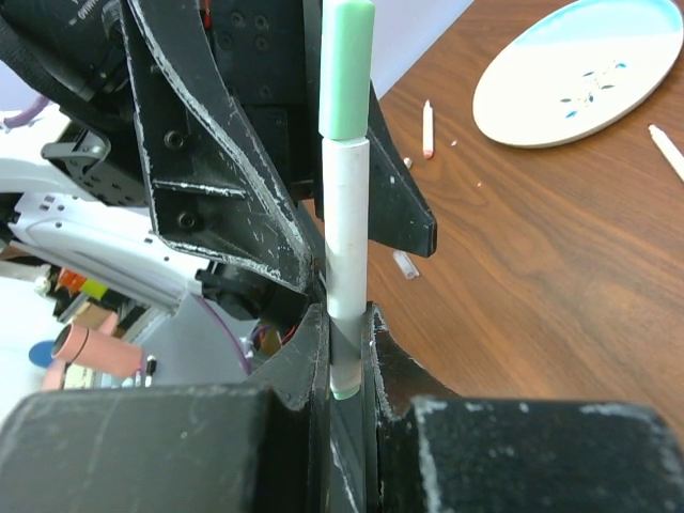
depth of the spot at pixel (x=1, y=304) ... 96 inches
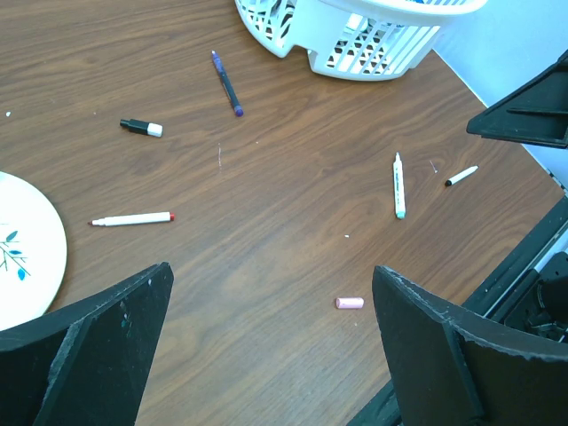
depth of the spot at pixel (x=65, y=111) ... 16 inches
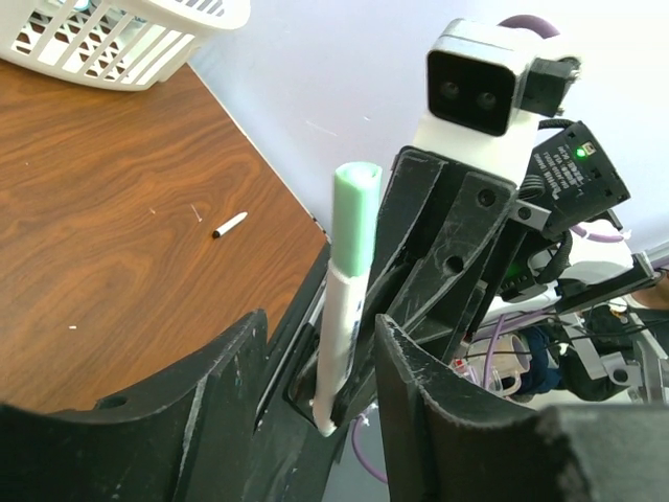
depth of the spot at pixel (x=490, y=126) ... 8 inches
